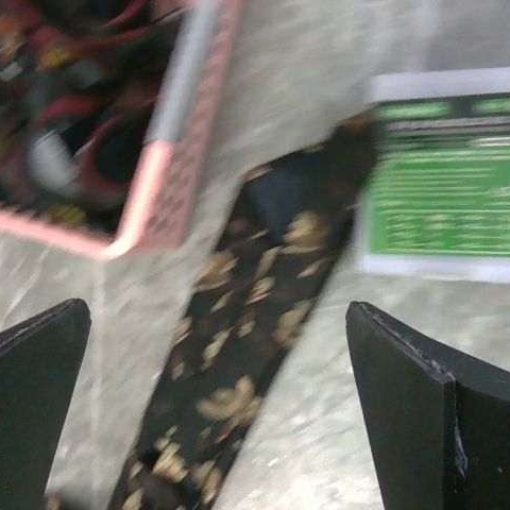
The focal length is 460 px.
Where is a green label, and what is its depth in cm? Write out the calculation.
Location: (453, 191)
Endpoints: (450, 255), (453, 98)
Apparent size = √((453 - 450)² + (255 - 98)²) = 157 px
Actual size ≈ 7.8 cm
Depth = focal length · actual size / apparent size = 460 · 7.8 / 157 = 22.9 cm
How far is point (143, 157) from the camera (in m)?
0.254
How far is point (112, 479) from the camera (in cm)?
32.5
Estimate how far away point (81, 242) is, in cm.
24.6
